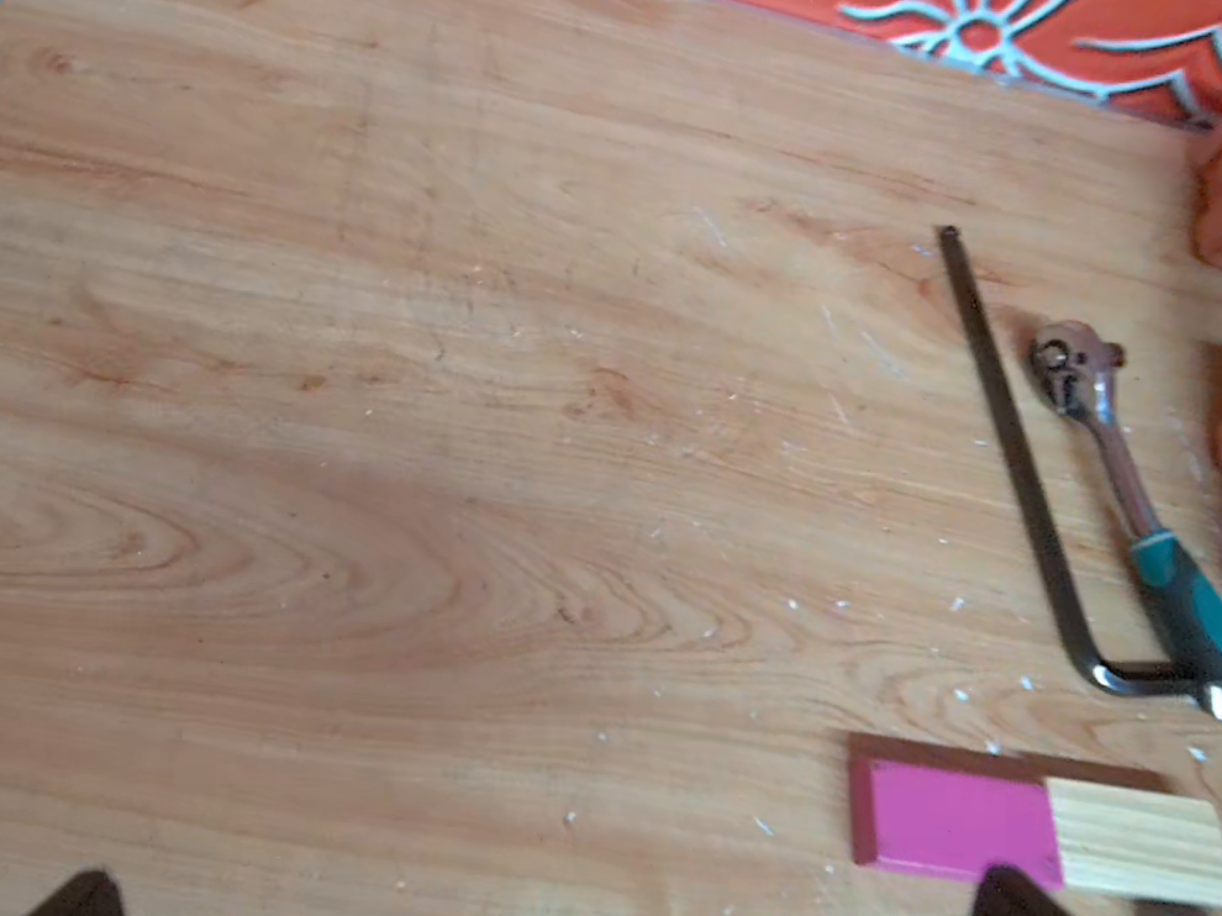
- how long is the red block located at 939,824 actually, not in the image
[A] 6.4 centimetres [B] 13.6 centimetres
- A
- Let me know the depth of the red block located at 939,824.
[A] 25.1 centimetres [B] 35.7 centimetres [C] 17.7 centimetres
- A
